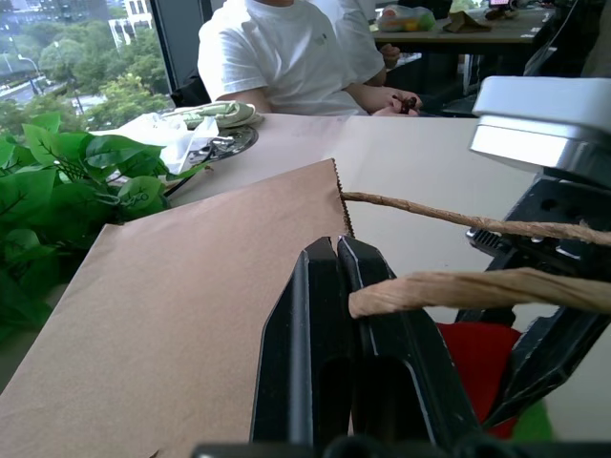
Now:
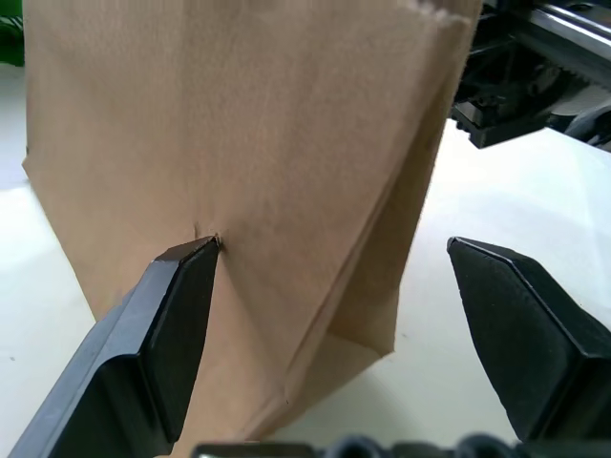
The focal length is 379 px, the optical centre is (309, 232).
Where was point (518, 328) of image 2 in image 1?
on the gripper
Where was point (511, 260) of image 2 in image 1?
on the gripper
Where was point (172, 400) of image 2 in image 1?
on the gripper
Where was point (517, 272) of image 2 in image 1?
on the gripper
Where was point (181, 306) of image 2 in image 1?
on the gripper
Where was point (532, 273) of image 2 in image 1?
on the gripper
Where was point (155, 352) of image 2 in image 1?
on the gripper
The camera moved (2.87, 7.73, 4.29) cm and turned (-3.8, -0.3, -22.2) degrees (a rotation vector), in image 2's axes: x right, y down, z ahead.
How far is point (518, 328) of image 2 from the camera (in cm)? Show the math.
In image 1: it moves with the camera, so can't triangulate
Depth ~ 7.4 cm
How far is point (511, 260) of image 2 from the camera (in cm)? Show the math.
In image 1: it moves with the camera, so can't triangulate
Depth ~ 8.0 cm
